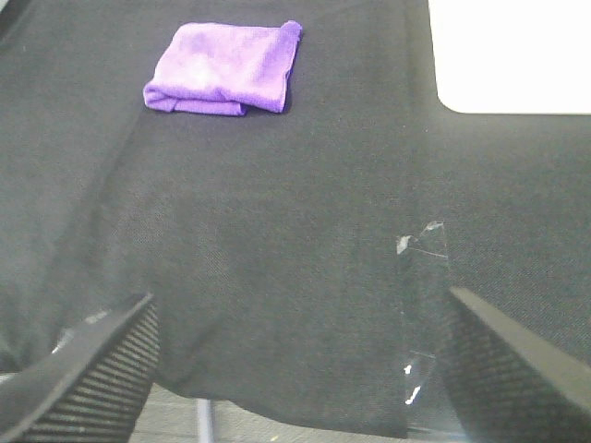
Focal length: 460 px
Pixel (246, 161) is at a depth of 0.49 m.
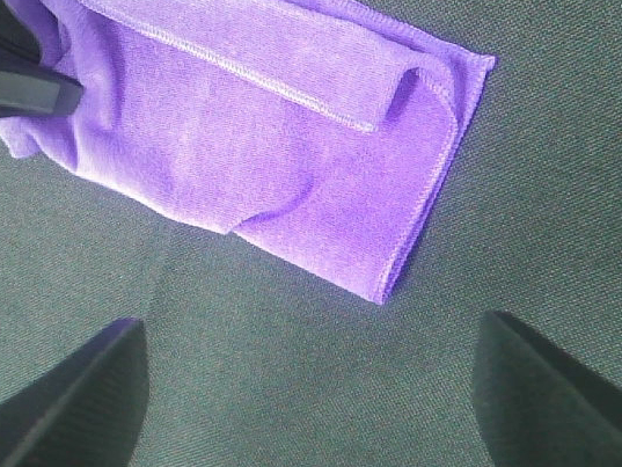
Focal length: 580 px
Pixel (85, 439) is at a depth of 0.10 m.
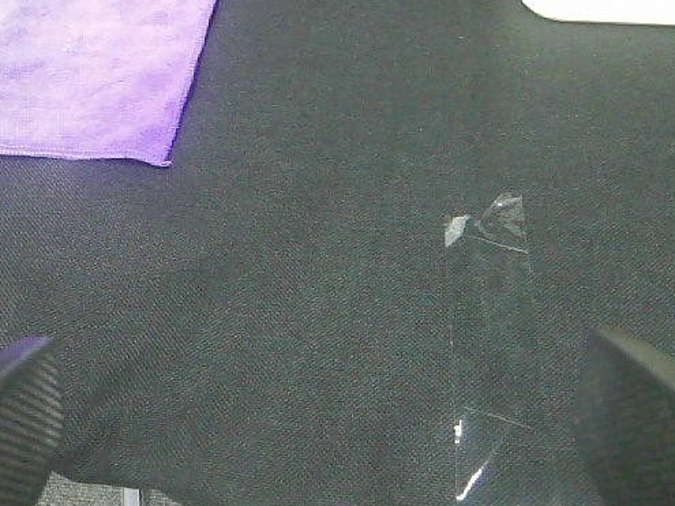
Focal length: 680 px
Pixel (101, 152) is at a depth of 0.40 m.
